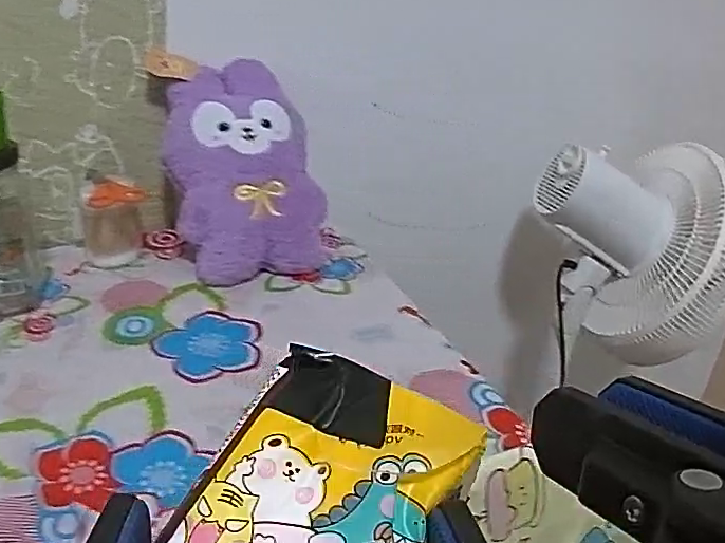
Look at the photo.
To slide the purple plush bunny at (231, 149) horizontally in the image until it touches the white fan at (666, 230), which way does the purple plush bunny at (231, 149) move, left or right? Format: JSON
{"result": "right"}
If this photo were rotated 180 degrees, which side would the purple plush bunny at (231, 149) be on, left or right? Format: JSON
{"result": "right"}
